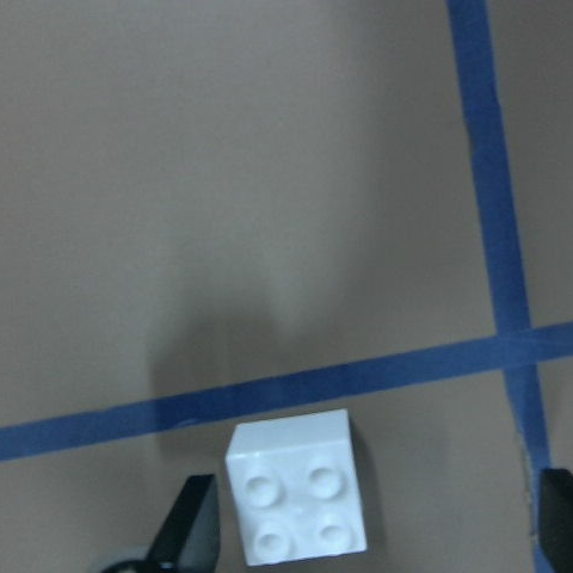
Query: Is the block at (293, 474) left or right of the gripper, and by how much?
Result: Close to 2.2 cm to the left.
